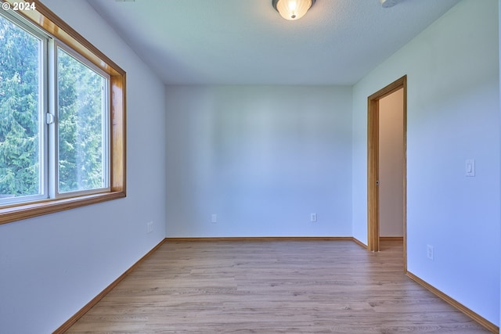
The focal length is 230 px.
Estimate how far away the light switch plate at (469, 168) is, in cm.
170.9
